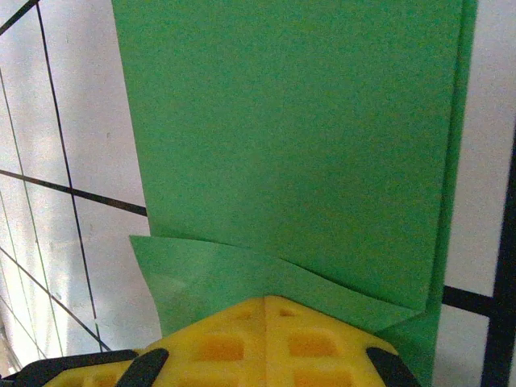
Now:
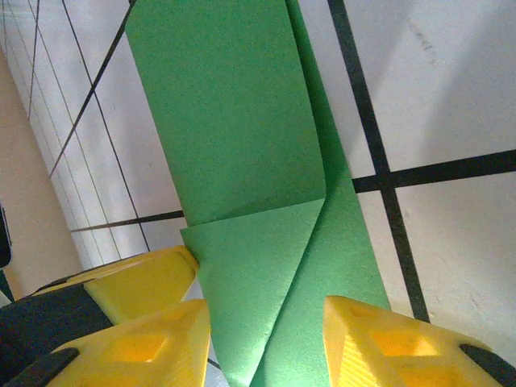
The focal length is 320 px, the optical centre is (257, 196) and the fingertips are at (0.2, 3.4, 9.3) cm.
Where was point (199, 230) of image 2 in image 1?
[170, 246]
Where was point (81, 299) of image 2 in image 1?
out of view
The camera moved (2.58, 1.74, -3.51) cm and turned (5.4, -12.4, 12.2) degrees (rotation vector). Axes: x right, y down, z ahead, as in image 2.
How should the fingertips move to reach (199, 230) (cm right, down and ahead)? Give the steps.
Same point in image 1: (170, 246)
Lens distortion: small
Without the rotation = (170, 246) rotated by (-5.4, 12.4, -12.2) degrees = (255, 285)
Shift in x = 255 - 199 = 56 px
Pixels from centre = 255 - 257 = -2 px
Depth = (focal length * move right - pixels from centre * move ahead) / shift = (320 * 2.58 - (-2) * (-3.51)) / 56 = (825.6 - 7.02) / 56 = 818.58 / 56 = 14.6 cm
Right of the camera = (x - centre x) * depth / focal length = (199 - 257) * 14.6 / 320 = -2.6 cm
Down from the camera = (y - centre y) * depth / focal length = (230 - 196) * 14.6 / 320 = 1.6 cm
From the fingertips = (right, down, depth) - fingertips = (-2.6, 1.6, 14.6) - (0.2, 3.4, 9.3) = (-2.8, -1.8, 5.3) cm
Between the fingers? no
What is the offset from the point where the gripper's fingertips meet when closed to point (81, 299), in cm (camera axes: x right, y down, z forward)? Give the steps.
Same point in image 1: out of view, so can't triangulate
Depth ≈ 11.4 cm
Right of the camera = (x - centre x) * depth / focal length = (81 - 257) * 11.4 / 320 = -6.3 cm
Down from the camera = (y - centre y) * depth / focal length = (299 - 196) * 11.4 / 320 = 3.7 cm
From the fingertips = (right, down, depth) - fingertips = (-6.3, 3.7, 11.4) - (0.2, 3.4, 9.3) = (-6.5, 0.3, 2.1) cm
Between the fingers? no
